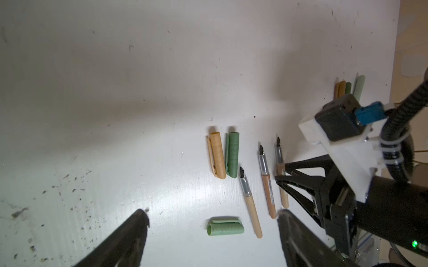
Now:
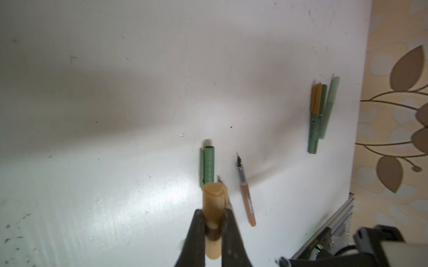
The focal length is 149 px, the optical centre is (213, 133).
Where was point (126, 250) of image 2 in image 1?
[159, 218]
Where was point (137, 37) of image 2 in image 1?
[179, 31]
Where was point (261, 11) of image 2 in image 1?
[284, 11]
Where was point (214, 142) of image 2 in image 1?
[238, 129]
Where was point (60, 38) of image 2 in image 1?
[123, 31]
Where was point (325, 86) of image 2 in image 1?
[349, 84]
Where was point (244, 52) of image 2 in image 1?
[268, 48]
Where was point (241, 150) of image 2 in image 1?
[263, 140]
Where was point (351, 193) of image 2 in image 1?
hidden
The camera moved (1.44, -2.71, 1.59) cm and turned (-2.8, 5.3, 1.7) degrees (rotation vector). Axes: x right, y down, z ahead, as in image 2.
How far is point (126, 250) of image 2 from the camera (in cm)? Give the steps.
In image 1: (159, 218)
Lens distortion: small, but non-square pixels can throw off triangulation
Estimated depth ~ 15.4 cm
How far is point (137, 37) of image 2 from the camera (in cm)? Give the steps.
In image 1: (179, 31)
Lens distortion: small, but non-square pixels can throw off triangulation
Estimated depth ~ 13.5 cm
